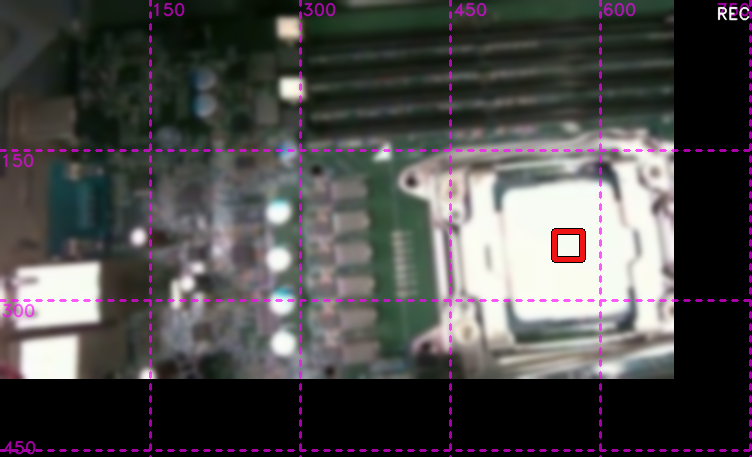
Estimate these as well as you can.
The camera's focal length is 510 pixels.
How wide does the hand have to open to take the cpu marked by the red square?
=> 4.5 cm
